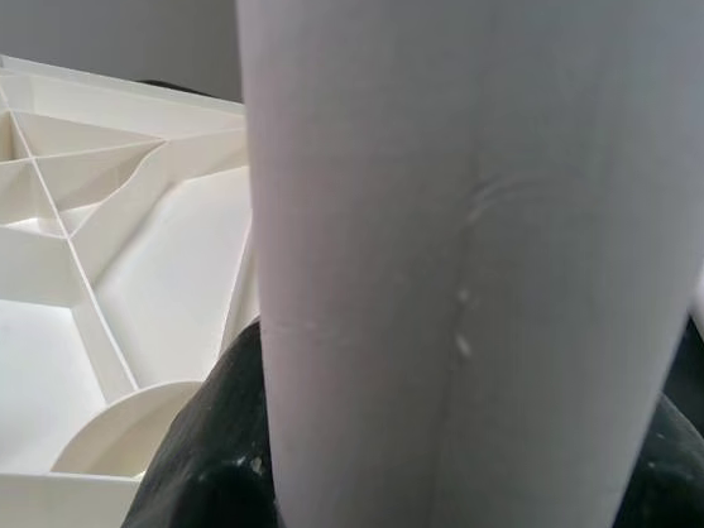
the held leg seen at column 465, row 220 camera distance = 4.6 centimeters
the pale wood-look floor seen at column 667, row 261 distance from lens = not found
